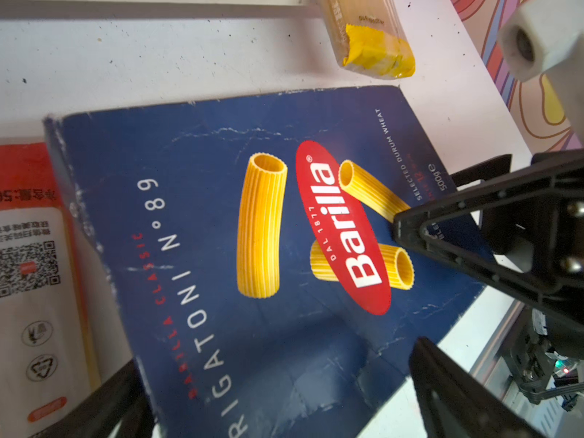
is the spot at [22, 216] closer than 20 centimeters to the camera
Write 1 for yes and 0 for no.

1

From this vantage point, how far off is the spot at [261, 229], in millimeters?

101 millimeters

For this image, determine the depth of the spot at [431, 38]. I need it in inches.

16.3 inches

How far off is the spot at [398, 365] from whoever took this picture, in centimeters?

10.6 centimeters

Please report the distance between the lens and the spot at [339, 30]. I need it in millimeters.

184 millimeters

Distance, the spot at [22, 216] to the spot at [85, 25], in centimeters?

15.0 centimeters

